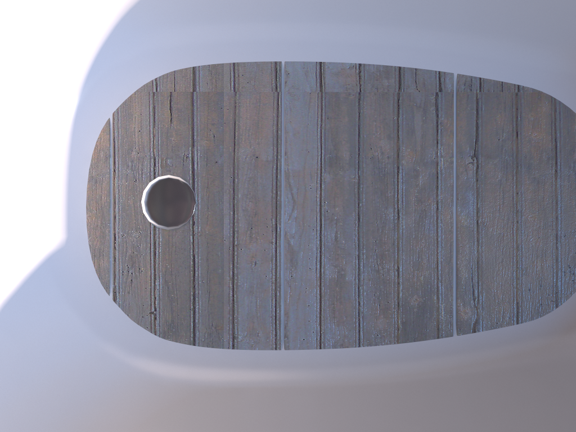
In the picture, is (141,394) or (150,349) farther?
(150,349)

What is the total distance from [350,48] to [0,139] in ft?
2.49

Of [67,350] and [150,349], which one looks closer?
[67,350]

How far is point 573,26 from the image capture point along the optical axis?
102cm

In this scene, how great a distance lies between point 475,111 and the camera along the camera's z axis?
113 cm

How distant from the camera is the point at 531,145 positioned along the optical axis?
3.71 feet

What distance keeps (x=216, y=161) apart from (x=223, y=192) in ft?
0.24

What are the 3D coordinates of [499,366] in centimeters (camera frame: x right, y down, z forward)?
(46, 33, 108)

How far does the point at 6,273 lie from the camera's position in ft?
3.33

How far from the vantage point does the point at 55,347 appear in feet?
3.37

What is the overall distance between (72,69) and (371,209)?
0.71 m

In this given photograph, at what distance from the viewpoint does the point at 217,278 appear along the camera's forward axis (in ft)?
3.71

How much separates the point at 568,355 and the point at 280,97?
845mm

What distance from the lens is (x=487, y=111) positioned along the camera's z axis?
113cm

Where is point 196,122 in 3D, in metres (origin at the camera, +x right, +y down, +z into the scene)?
(-0.21, -0.21, 1.13)

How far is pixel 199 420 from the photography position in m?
1.00

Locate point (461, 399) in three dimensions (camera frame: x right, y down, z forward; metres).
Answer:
(0.35, 0.38, 1.02)

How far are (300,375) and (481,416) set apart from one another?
1.23 ft

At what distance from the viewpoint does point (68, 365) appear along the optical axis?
1.02m

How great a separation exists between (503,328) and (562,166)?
39 centimetres

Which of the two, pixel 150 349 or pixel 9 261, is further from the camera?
pixel 150 349
